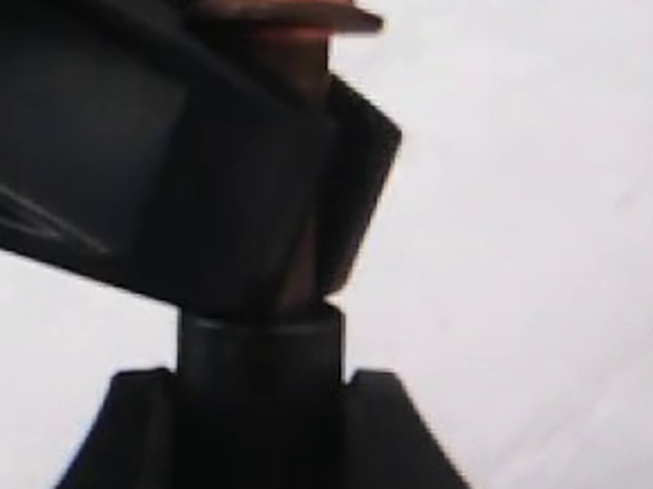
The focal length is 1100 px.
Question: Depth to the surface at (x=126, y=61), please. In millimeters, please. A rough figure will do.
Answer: 112

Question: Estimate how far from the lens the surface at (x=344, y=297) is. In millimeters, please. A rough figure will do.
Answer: 575

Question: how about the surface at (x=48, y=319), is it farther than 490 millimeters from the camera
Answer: Yep

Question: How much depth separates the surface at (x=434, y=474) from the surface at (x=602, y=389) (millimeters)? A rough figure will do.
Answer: 389

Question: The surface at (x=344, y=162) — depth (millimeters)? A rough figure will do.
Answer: 123

